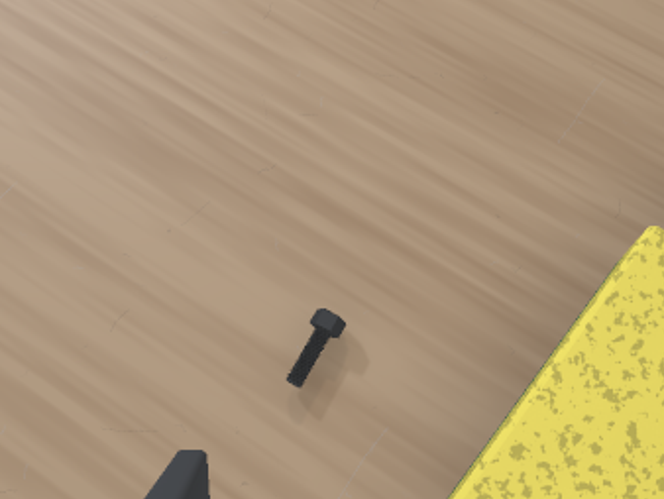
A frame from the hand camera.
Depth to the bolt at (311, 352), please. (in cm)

24.0 cm

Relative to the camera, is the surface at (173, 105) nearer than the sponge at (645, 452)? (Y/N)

N

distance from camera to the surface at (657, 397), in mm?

202 mm

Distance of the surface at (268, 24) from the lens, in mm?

291 mm

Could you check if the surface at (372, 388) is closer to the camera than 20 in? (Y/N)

Y

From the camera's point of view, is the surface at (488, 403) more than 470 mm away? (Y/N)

N

